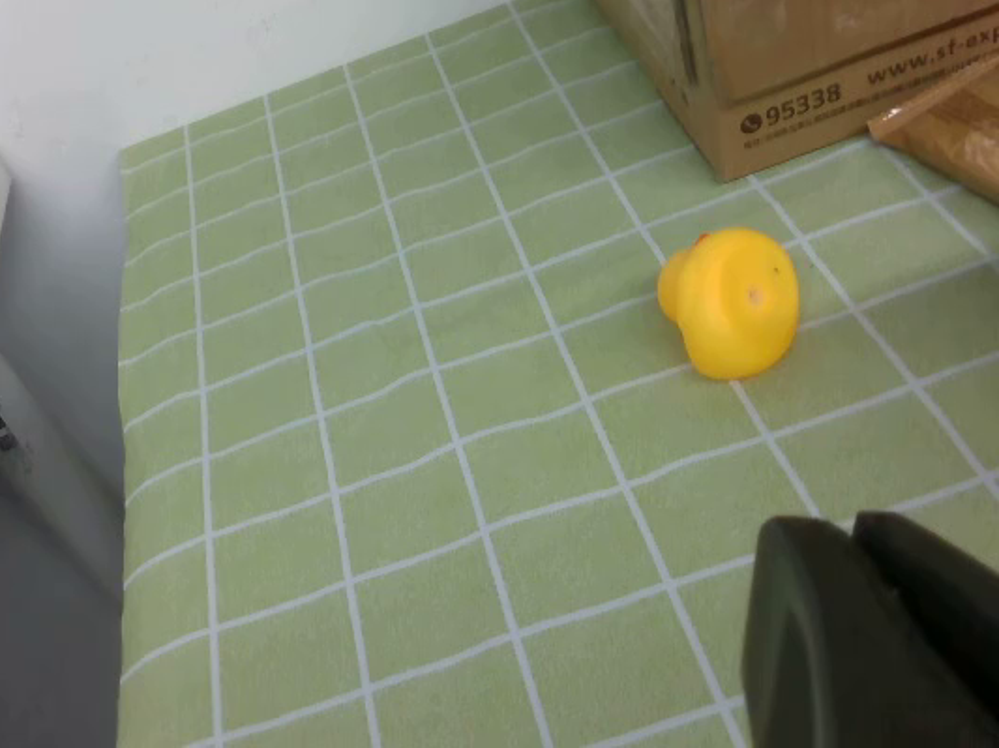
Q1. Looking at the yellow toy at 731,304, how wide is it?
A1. 4.2 centimeters

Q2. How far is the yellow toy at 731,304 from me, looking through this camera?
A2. 36.5 centimeters

